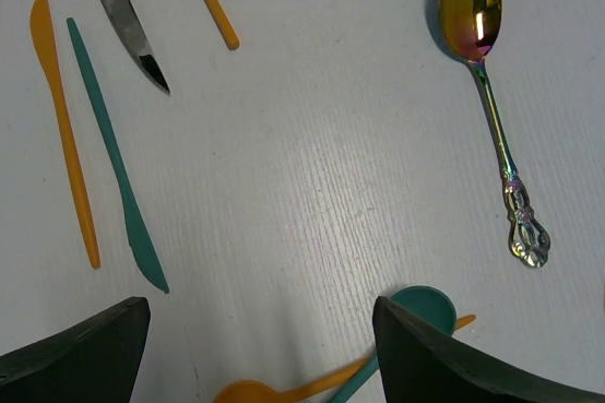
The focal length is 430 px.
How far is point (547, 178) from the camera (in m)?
0.275
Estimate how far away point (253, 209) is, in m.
0.274
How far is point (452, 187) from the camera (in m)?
0.275
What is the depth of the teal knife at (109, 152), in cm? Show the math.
Actual span ~ 17.0 cm
Edges: (72, 43), (156, 286)
Span in the image = sqrt((156 - 72)**2 + (286 - 43)**2) = 257 px
Depth = focal length * actual span / span in the image = 430 * 17.0 / 257 = 28.4 cm
